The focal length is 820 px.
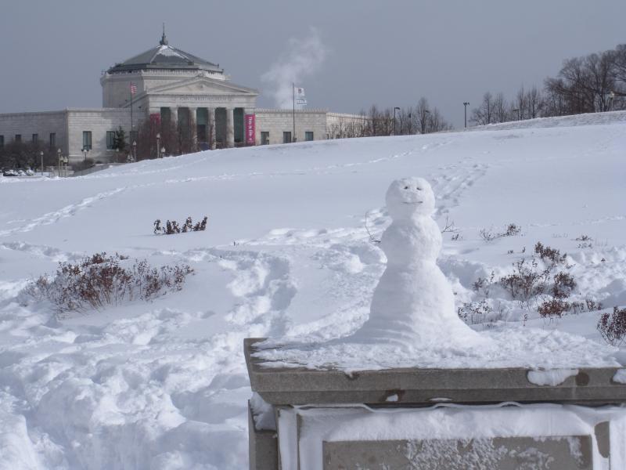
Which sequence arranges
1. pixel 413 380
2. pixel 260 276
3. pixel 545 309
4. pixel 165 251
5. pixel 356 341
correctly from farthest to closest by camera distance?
pixel 165 251, pixel 260 276, pixel 545 309, pixel 356 341, pixel 413 380

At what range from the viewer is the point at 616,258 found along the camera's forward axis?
10336 mm

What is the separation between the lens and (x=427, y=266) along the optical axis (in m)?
3.55

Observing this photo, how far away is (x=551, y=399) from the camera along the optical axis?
2998 mm

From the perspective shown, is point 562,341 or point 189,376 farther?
point 189,376

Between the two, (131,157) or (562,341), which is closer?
(562,341)

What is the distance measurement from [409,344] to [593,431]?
76 cm

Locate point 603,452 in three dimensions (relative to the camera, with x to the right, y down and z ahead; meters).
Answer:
(1.07, 0.80, 3.03)

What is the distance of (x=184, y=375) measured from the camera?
6.39 metres

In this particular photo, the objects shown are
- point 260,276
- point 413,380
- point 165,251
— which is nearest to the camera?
point 413,380

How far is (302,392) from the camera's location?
9.71 ft

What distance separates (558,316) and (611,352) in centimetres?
467

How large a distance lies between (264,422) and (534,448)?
3.37ft

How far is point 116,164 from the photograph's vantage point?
179ft

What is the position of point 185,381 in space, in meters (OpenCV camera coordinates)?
(-0.97, 1.12, 6.31)

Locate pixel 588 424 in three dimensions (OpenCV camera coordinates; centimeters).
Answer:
(101, 69, 303)

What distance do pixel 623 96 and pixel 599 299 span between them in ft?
248

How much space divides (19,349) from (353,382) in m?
5.30

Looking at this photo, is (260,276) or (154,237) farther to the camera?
(154,237)

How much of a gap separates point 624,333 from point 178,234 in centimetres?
841

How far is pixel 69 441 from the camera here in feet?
17.6

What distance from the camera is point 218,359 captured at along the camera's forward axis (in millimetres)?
6938

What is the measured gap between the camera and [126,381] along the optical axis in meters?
6.33
